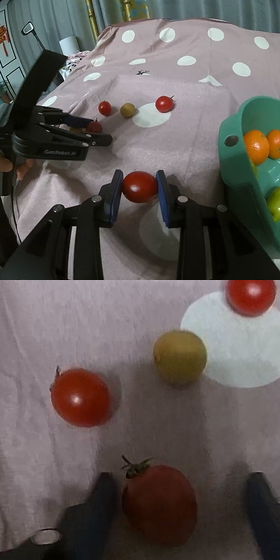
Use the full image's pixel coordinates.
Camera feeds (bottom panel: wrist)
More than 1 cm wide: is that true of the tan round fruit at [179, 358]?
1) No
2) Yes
2) Yes
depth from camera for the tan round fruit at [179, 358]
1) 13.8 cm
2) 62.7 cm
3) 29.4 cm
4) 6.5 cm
1) 13.8 cm
